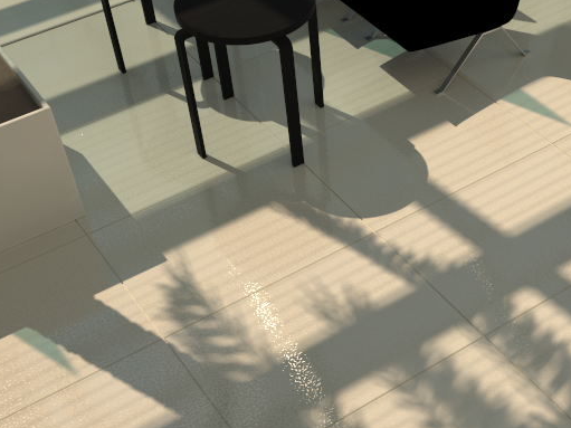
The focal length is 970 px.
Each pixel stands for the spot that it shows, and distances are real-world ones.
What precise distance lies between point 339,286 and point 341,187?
70cm

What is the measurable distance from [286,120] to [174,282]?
129 centimetres

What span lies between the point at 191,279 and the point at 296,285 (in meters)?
0.49

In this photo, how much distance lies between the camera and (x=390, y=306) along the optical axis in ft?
14.2

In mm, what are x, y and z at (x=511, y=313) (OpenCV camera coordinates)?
(996, 437, 4217)

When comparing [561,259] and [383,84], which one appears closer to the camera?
[561,259]

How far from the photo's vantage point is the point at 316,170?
5063 mm

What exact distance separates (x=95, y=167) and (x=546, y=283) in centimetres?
241

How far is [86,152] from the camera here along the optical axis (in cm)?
533

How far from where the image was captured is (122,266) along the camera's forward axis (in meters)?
4.66

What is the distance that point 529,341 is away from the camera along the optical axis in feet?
13.4

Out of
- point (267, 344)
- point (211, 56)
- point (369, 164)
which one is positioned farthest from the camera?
point (211, 56)

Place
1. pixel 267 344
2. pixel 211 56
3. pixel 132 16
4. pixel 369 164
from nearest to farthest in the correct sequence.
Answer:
pixel 267 344 < pixel 369 164 < pixel 211 56 < pixel 132 16

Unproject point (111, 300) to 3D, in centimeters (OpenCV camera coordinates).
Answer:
(-79, 40, 450)

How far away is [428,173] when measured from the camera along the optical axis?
196 inches

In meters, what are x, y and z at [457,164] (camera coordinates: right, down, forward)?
(0.89, -0.25, 5.00)

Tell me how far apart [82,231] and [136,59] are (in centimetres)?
148

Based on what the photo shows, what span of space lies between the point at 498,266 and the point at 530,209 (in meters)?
0.43

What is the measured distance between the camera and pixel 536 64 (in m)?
5.60

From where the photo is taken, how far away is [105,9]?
18.4 feet

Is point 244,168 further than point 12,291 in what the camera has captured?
Yes

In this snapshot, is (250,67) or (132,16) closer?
(250,67)

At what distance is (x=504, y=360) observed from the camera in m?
4.03
